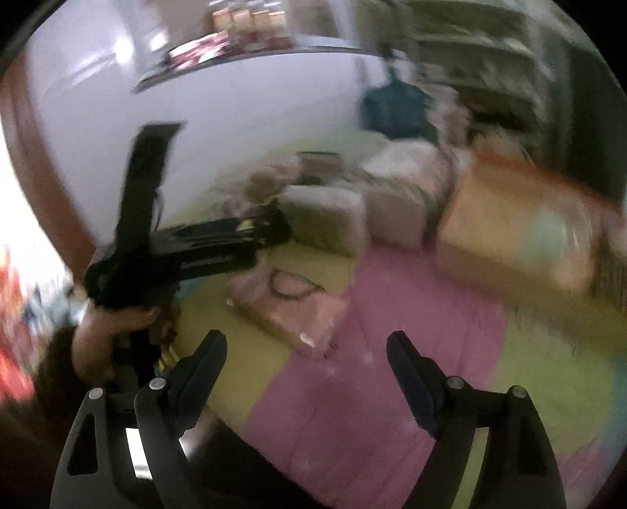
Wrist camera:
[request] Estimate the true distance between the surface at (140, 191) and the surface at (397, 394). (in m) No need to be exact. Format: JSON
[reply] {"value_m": 0.19}
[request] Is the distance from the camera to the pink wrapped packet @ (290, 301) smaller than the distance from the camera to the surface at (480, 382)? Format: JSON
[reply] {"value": false}
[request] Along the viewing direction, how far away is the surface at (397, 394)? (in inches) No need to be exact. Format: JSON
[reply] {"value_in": 5}
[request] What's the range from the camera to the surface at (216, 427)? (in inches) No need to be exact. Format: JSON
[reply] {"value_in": 5}
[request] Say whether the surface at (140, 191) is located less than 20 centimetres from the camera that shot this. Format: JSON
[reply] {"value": true}
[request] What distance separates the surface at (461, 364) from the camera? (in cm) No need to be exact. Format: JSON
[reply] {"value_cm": 11}
